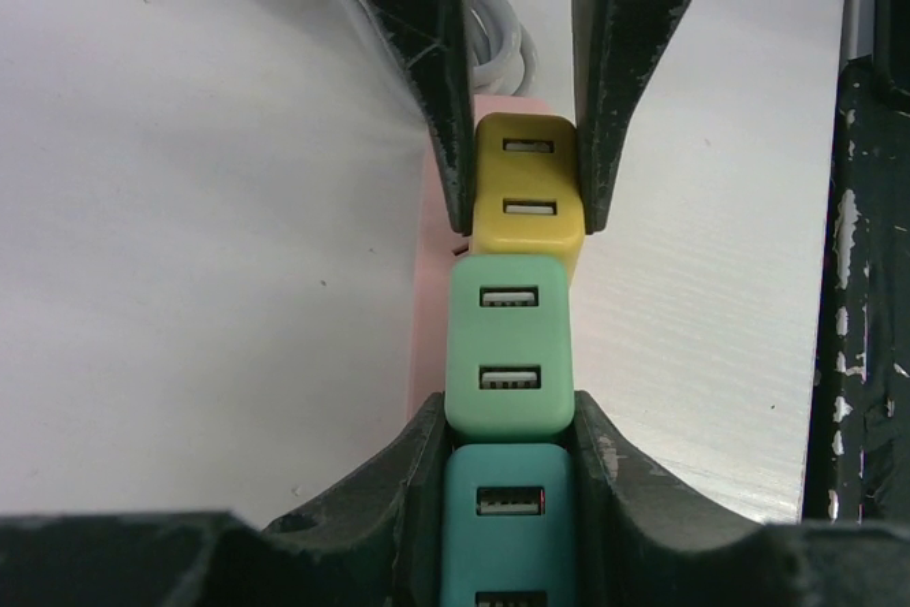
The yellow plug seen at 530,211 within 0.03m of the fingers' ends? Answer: No.
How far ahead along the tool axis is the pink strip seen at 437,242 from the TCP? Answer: About 8.1cm.
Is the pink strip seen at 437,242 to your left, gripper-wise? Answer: Yes.
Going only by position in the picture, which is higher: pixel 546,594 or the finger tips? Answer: The finger tips.
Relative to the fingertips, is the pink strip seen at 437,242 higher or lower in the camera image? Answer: Higher.
